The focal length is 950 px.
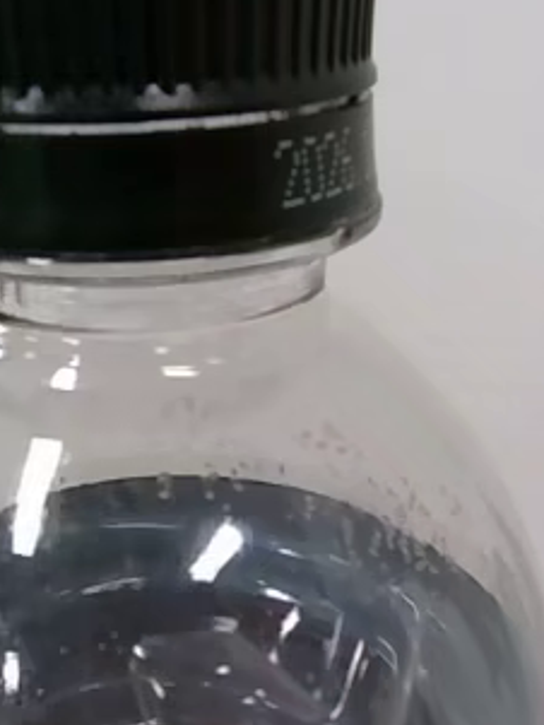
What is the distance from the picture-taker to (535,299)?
29.0 centimetres

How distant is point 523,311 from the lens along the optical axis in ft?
0.95

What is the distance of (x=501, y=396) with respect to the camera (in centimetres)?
29.7

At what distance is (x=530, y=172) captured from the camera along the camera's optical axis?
0.28m

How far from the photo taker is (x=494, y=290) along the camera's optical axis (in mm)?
291

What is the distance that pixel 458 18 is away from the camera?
0.28 meters

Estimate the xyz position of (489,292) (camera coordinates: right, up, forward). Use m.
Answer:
(0.063, 0.019, 0.291)

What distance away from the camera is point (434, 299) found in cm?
29.4

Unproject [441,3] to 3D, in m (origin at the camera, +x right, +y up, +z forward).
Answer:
(0.046, 0.097, 0.279)

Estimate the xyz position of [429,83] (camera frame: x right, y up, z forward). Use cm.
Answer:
(4.3, 7.7, 28.3)

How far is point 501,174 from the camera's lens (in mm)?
284

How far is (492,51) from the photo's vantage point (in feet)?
0.92
